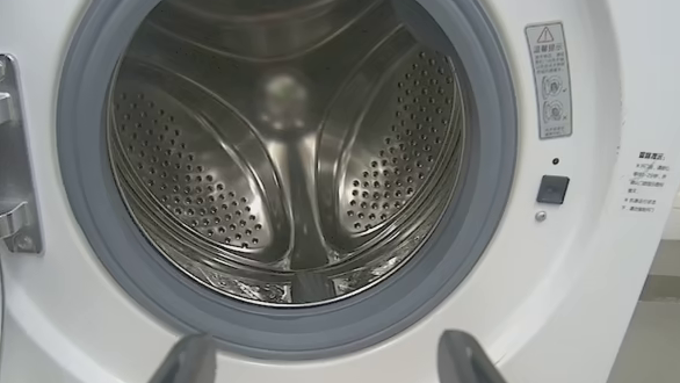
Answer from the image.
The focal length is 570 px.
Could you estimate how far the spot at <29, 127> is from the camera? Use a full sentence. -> Looking through the camera, the spot at <29, 127> is about 15 inches away.
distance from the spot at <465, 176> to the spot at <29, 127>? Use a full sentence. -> A string stretched from the spot at <465, 176> to the spot at <29, 127> would measure 13 inches.
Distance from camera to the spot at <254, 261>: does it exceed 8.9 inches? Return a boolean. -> True
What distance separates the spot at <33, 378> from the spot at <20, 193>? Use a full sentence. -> The distance separating the spot at <33, 378> and the spot at <20, 193> is roughly 6 inches.
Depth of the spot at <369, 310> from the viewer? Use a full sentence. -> The camera is separated from the spot at <369, 310> by 19 inches.
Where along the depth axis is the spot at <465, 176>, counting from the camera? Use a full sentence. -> In camera coordinates, the spot at <465, 176> has a depth of 18 inches.
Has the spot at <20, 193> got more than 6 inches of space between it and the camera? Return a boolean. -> True
